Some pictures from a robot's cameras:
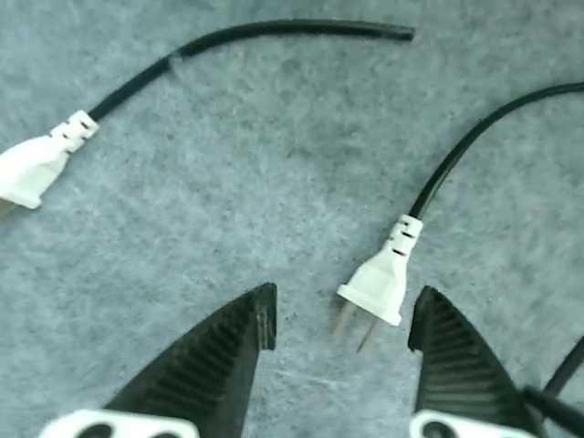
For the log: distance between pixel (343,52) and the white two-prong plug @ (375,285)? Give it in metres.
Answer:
0.089 meters or so.
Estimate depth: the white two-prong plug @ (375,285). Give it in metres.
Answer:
The white two-prong plug @ (375,285) sits about 0.147 meters away.
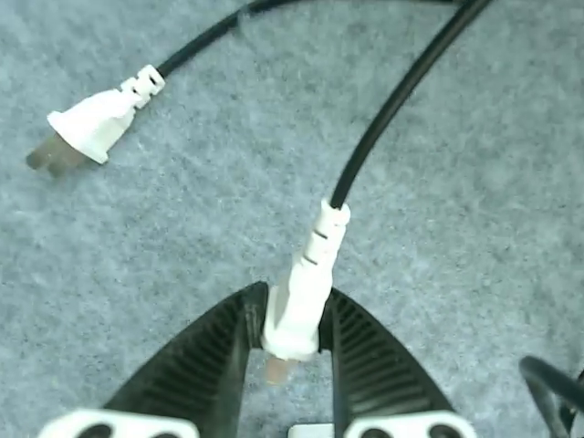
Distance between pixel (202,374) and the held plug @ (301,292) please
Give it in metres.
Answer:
Just about 0.035 meters.
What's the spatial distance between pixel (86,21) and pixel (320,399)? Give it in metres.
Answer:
About 0.171 meters apart.
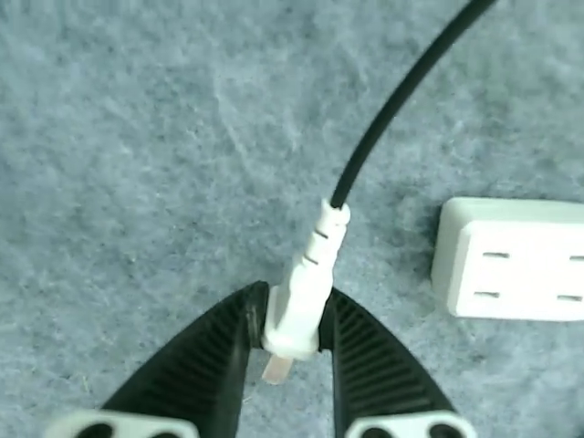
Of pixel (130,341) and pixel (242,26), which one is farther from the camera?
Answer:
Pixel (130,341), by depth.
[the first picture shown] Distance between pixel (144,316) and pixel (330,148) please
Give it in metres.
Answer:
I'd say 0.096 meters.
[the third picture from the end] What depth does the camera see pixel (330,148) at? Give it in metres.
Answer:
Somewhere near 0.159 meters.
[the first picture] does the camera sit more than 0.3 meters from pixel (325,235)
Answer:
Nope
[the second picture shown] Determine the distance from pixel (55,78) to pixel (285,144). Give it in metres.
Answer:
I get 0.088 meters.
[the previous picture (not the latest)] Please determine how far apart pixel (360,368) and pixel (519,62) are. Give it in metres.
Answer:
I'd say 0.134 meters.
